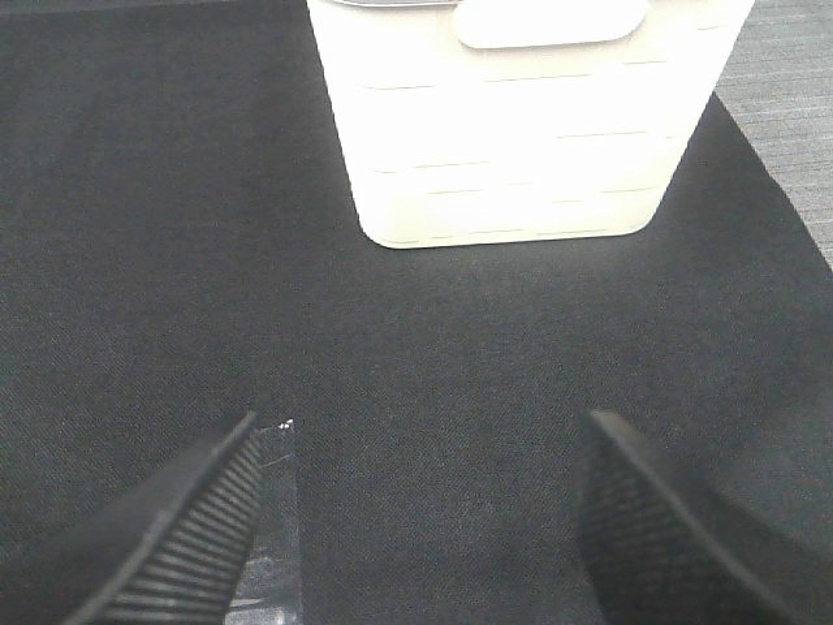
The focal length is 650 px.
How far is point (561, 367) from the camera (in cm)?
39.7
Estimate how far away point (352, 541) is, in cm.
33.7
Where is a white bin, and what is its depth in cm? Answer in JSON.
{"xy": [521, 130], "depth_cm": 37.4}
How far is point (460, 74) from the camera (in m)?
0.340
